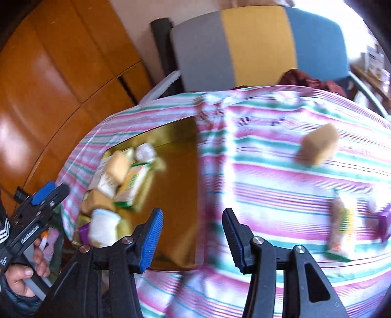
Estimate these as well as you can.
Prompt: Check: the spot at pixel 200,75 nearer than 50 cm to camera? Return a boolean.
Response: false

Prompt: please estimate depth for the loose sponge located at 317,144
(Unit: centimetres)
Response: 17.9

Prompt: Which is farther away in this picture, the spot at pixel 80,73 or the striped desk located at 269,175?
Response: spot at pixel 80,73

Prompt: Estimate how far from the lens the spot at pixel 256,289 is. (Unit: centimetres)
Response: 4.3

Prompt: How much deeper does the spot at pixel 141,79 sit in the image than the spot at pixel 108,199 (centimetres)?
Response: 88.2

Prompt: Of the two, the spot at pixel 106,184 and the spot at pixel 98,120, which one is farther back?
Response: spot at pixel 98,120

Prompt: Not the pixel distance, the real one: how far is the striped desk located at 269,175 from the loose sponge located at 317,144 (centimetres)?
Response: 10.4

